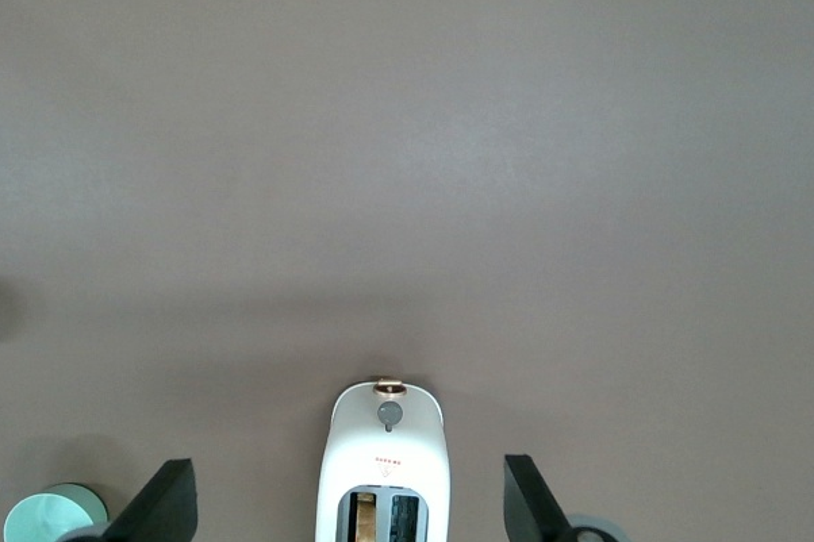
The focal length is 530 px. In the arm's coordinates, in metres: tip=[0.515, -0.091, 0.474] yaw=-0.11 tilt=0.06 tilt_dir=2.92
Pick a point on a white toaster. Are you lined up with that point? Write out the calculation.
White toaster: pixel (386, 469)
Spot straight below the gripper: (394, 280)
Offset right in the image: about -0.005 m
Offset up in the image: about -0.163 m
Image right, in the arm's axes = (cos(yaw), sin(yaw)) = (cos(-0.11), sin(-0.11)) = (0.994, -0.110)
Image up, in the arm's axes = (-sin(yaw), cos(yaw)) = (0.110, 0.994)
Move = offset right * image right + offset up * image up = -0.005 * (0.994, -0.110) + (-0.163) * (0.110, 0.994) = (-0.023, -0.161) m
Goal = tip + move = (0.515, -0.091) + (-0.023, -0.161) = (0.492, -0.252) m
Distance to move = sqrt((-0.023)^2 + (-0.161)^2) = 0.163 m
Lined up (within 0.02 m)? 0.163 >= 0.02, so no
